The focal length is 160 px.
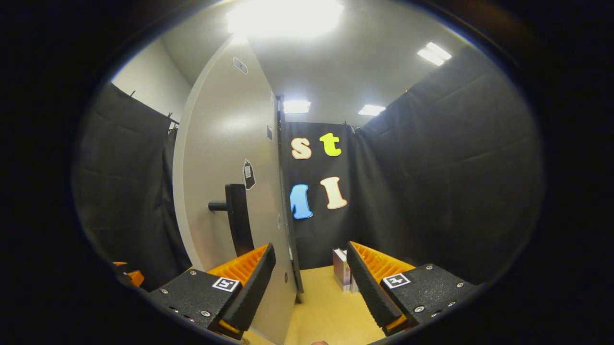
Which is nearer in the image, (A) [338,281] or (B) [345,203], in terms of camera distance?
(A) [338,281]

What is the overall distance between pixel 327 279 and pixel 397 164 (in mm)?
931

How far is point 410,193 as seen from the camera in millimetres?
788

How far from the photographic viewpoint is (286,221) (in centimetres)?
42.8

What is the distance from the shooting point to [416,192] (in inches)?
29.17

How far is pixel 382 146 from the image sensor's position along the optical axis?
41.64 inches

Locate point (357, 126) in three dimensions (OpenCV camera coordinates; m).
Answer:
(0.568, -0.642, 1.587)

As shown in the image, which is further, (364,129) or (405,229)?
(364,129)

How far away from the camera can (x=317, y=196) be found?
117.3cm

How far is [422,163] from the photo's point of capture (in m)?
0.692

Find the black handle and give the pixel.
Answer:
(238,218)

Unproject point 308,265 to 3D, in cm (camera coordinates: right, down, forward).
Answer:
(0.8, 76.3, 97.6)

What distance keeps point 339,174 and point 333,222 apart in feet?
1.493

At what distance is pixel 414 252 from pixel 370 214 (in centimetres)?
47.8

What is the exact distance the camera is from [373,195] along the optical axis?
42.81 inches

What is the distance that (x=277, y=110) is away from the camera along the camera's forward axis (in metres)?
0.458

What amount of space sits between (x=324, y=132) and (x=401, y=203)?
3.263 ft

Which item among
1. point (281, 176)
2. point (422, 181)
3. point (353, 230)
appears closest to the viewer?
point (281, 176)
